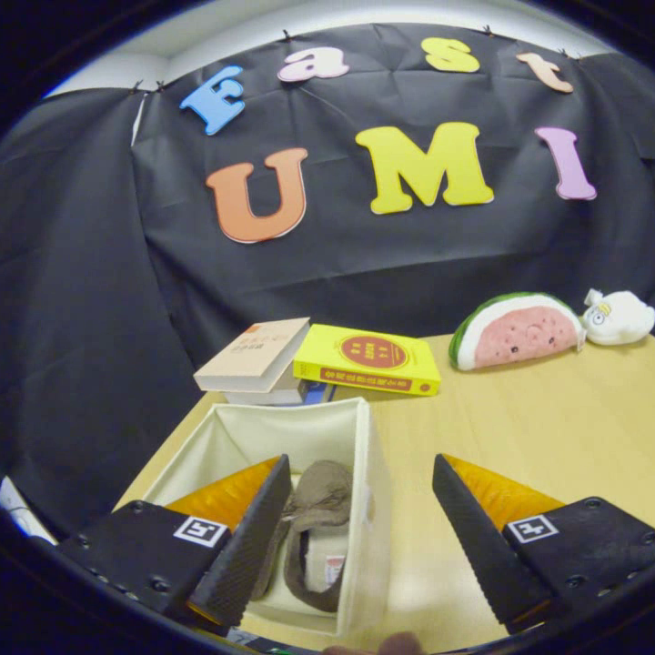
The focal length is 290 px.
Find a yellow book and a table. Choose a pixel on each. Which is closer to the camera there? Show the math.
Yellow book: pixel (368, 360), depth ≈ 53.6 cm
Table: pixel (598, 428), depth ≈ 33.0 cm
Compare the depths: 33.0 < 53.6
Closer: table
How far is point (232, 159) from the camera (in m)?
0.67
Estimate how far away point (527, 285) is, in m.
0.81
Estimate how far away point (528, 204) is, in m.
0.70
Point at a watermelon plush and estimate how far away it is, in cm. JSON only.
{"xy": [516, 329], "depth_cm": 53.3}
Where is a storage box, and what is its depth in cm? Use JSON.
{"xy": [361, 455], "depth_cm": 21.5}
